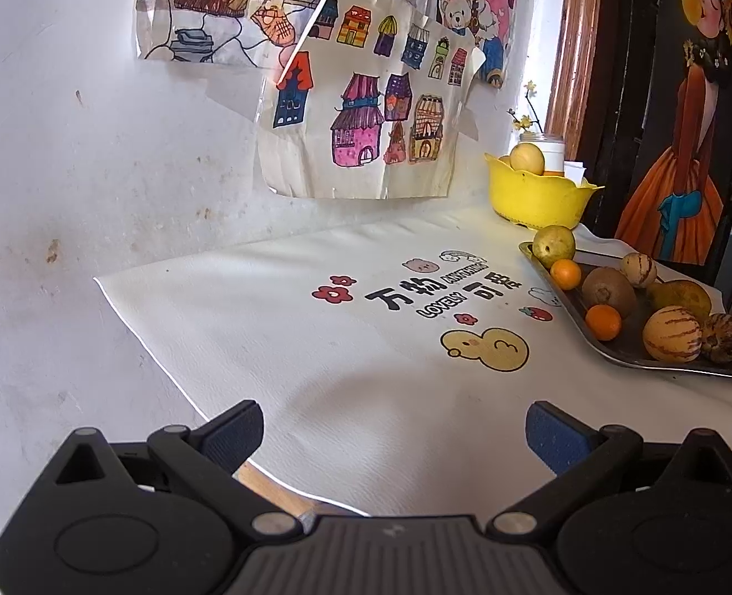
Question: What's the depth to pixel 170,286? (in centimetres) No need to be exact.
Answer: roughly 30 centimetres

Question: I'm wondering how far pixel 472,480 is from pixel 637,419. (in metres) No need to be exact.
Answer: roughly 0.13 metres

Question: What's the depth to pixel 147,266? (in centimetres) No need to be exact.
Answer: roughly 32 centimetres

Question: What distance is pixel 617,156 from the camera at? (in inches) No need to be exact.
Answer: roughly 33 inches

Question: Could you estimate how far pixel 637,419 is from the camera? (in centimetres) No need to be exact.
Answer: roughly 21 centimetres

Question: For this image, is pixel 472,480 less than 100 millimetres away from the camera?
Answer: nope

